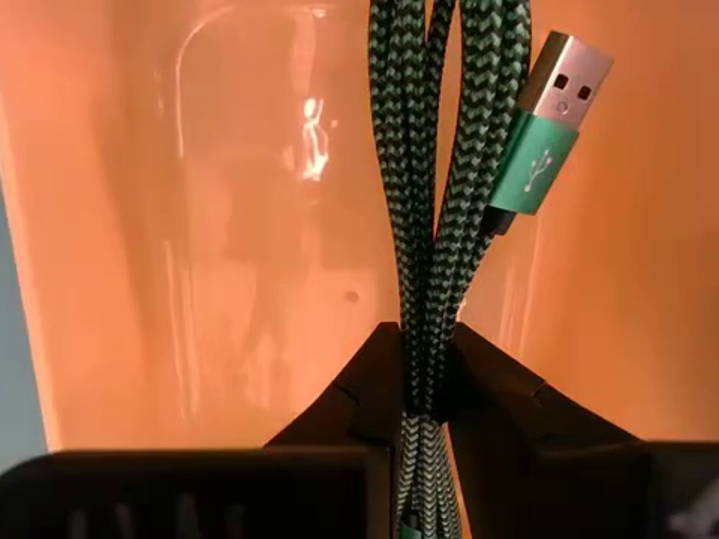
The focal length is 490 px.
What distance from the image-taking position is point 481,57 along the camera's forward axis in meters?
0.075

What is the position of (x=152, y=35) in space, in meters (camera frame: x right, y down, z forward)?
(-0.051, -0.058, 0.123)

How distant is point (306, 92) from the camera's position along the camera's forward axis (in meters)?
0.137

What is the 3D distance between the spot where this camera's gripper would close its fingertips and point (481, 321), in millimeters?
52

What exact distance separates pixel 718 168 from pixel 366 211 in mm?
90

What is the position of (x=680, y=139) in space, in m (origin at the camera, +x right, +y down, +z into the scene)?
(0.062, -0.025, 0.090)

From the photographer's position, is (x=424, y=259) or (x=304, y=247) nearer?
(x=424, y=259)

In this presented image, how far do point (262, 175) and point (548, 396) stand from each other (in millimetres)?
104

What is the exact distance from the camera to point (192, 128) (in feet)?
0.457

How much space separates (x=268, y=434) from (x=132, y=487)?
0.472ft

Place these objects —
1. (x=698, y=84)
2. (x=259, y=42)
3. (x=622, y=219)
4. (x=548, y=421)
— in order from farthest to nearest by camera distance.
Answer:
(x=259, y=42), (x=622, y=219), (x=698, y=84), (x=548, y=421)

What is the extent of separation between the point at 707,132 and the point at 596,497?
0.239 ft

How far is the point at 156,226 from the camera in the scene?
0.145 meters

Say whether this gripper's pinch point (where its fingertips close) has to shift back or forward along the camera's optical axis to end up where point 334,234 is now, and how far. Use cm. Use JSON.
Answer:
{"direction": "forward", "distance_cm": 4.2}

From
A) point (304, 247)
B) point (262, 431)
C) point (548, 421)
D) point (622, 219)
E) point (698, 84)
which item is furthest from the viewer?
point (262, 431)

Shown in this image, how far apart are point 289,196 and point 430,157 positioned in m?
0.069

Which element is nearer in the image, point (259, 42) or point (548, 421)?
point (548, 421)

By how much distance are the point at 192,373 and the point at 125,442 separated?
1.16 inches

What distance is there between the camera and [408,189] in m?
0.086

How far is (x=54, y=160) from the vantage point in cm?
10.7

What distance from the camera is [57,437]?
11.6 cm

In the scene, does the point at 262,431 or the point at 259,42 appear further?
the point at 262,431

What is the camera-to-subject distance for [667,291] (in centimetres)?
9.5

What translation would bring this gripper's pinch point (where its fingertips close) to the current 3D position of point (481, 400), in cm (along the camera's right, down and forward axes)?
(0.2, 0.2, -3.6)

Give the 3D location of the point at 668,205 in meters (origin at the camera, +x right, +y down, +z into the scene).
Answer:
(0.062, -0.013, 0.094)

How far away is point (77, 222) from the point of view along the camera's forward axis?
0.115 metres

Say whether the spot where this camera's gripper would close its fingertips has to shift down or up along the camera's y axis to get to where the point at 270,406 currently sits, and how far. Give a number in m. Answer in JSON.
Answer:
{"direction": "down", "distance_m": 0.029}
